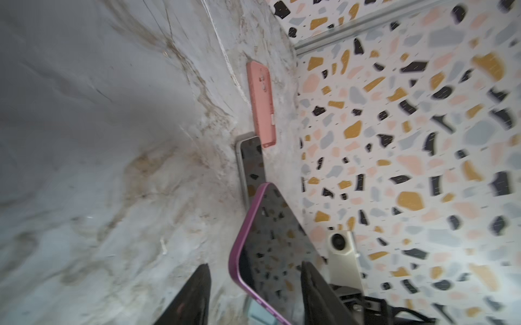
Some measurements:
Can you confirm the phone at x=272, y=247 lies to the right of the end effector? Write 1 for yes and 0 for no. 1
